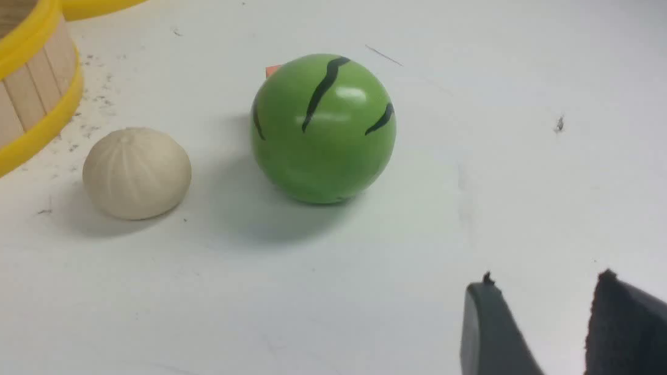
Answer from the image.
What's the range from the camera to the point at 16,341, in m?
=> around 0.236 m
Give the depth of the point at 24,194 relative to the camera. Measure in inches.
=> around 11.8 in
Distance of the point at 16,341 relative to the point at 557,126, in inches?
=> around 12.7 in
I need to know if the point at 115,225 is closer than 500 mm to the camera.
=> yes
